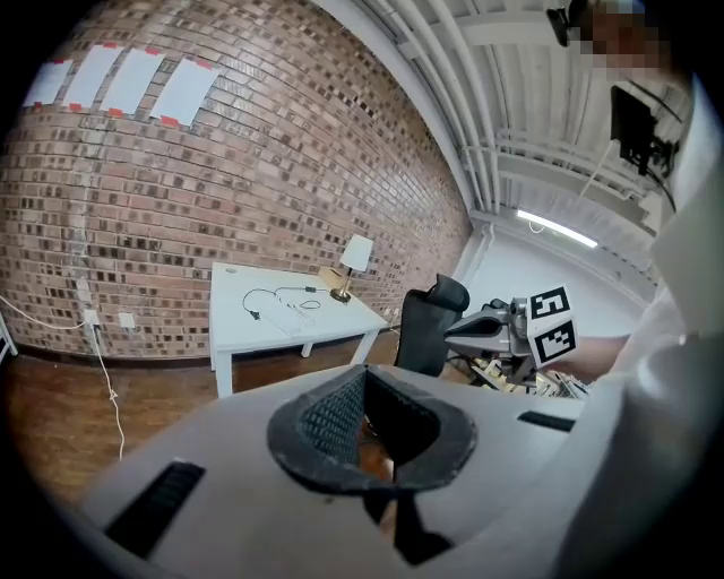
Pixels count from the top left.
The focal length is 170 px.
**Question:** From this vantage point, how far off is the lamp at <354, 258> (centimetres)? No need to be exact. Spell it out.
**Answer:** eighty-nine centimetres

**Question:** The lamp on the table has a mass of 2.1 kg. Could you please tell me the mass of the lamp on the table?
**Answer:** The lamp on the table has a mass of 2.1 kg.

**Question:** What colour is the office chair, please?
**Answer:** The office chair is black.

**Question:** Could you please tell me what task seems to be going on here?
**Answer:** Operating hand-held grippers near a desk

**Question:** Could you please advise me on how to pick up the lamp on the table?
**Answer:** Grip it by its sturdy stem or base rather than the shade, and mind its cord.

